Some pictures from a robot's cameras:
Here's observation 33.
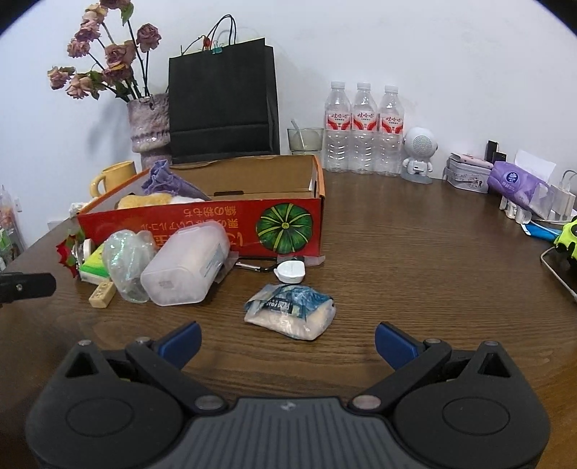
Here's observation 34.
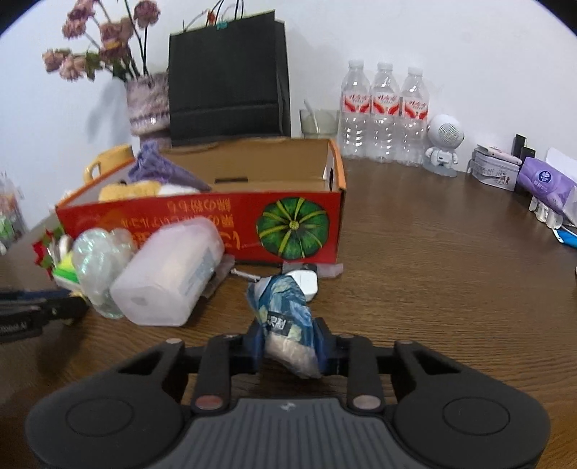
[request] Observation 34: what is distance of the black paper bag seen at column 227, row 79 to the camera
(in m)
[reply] 0.436
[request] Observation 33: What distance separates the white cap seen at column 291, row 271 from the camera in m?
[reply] 0.259
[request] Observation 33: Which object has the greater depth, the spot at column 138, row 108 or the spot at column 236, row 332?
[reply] spot at column 138, row 108
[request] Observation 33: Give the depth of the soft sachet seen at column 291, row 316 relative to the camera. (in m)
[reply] 0.202
